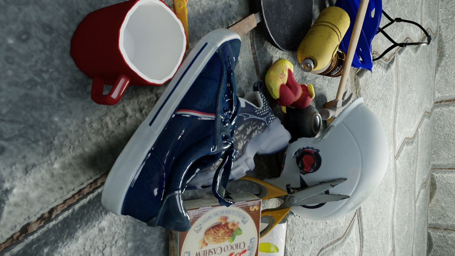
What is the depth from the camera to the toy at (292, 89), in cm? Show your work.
Opposite edges: (270, 67), (307, 106)
Actual size across the line of sight ~ 11.2 cm
Apparent size = sqrt((307 - 270)**2 + (106 - 67)**2) = 54 px
Focal length ~ 330 px
Distance = focal length * actual size / apparent size = 330 * 11.2 / 54 = 68.4 cm
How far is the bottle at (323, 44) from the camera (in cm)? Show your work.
Opposite edges: (344, 9), (304, 71)
Actual size across the line of sight ~ 15.1 cm
Apparent size = sqrt((344 - 304)**2 + (71 - 9)**2) = 74 px
Distance = focal length * actual size / apparent size = 330 * 15.1 / 74 = 67.3 cm
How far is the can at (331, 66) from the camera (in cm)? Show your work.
Opposite edges: (313, 73), (342, 50)
Actual size across the line of sight ~ 8.9 cm
Apparent size = sqrt((342 - 313)**2 + (73 - 50)**2) = 37 px
Distance = focal length * actual size / apparent size = 330 * 8.9 / 37 = 79.4 cm
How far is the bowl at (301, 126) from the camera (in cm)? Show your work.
Opposite edges: (284, 121), (322, 121)
Actual size across the line of sight ~ 8.8 cm
Apparent size = 322 - 284 = 38 px
Distance = focal length * actual size / apparent size = 330 * 8.8 / 38 = 76.4 cm
